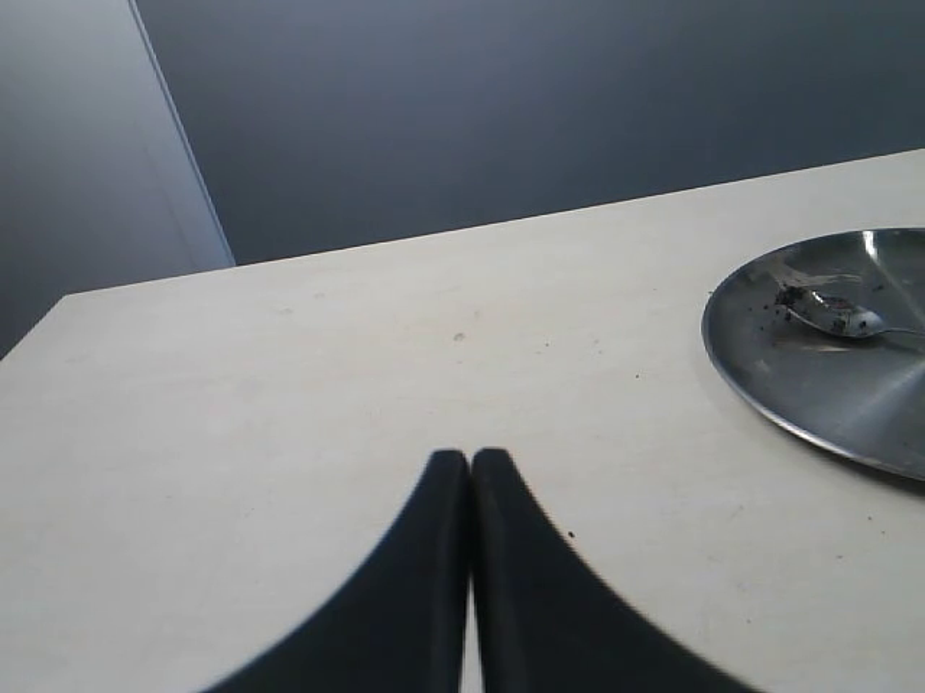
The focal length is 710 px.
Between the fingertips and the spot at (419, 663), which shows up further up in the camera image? The fingertips are further up in the camera image.
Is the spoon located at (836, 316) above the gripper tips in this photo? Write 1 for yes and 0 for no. 1.
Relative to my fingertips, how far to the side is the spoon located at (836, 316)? Should be 23.9 centimetres right.
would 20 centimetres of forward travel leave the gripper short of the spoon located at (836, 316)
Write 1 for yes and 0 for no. 1
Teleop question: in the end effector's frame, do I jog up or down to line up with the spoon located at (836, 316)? You'd move down.
